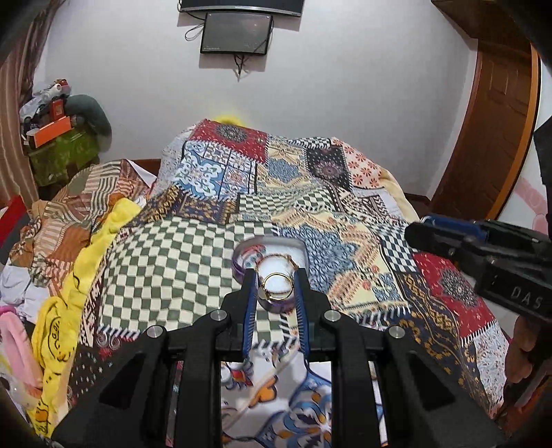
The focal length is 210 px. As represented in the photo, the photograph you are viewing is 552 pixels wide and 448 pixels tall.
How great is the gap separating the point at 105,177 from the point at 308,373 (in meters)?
1.003

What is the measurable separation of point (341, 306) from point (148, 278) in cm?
23.6

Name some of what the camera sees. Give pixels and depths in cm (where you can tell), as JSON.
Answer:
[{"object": "patchwork bedspread", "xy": [193, 248], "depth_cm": 27.6}, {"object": "wooden door", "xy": [493, 131]}, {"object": "gold ring", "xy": [276, 284]}]

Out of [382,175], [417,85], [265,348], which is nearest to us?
[265,348]

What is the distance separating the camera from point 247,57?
1.006 meters

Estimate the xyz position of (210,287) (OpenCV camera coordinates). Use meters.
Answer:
(-0.083, 0.082, 0.247)

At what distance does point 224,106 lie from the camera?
47.33 inches

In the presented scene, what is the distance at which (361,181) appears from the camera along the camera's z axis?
2.176ft

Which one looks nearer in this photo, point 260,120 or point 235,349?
point 235,349

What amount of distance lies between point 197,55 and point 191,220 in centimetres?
124.9

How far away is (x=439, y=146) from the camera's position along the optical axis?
154.4cm

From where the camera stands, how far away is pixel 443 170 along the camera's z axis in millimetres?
1628

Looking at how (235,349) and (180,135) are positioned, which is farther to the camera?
(180,135)

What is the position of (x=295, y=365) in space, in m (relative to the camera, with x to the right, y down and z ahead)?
(0.018, 0.139, 0.171)

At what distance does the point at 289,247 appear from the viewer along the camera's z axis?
0.287m

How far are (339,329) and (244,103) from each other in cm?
141.8

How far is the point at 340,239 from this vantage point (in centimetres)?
34.7

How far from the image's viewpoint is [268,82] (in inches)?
44.73
